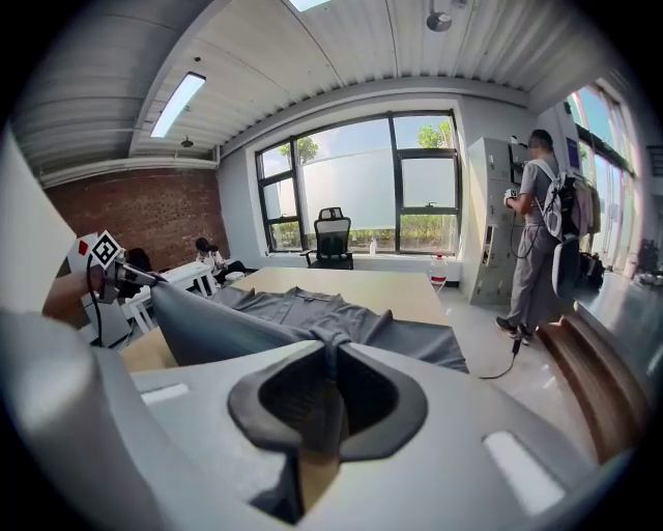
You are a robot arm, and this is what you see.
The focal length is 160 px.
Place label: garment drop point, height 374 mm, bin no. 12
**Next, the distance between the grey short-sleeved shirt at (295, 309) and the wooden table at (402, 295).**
1.3 feet

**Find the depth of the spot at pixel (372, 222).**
8.0 feet

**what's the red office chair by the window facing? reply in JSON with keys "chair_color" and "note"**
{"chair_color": "black", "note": "The office chair by the window is black, not red, and which way it faces isn't clear."}

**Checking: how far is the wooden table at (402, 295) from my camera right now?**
1.8 feet

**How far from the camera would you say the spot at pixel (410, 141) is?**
5.9 feet

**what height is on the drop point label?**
The label gives a height of 374 mm.

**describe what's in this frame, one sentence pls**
A fisheye view from a gripper shows a grey garment on a light wood table with part of it lifted on the left, in a bright room with a big window and a person wearing a backpack standing by grey lockers.

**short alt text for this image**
Gripper view of grey garment on table

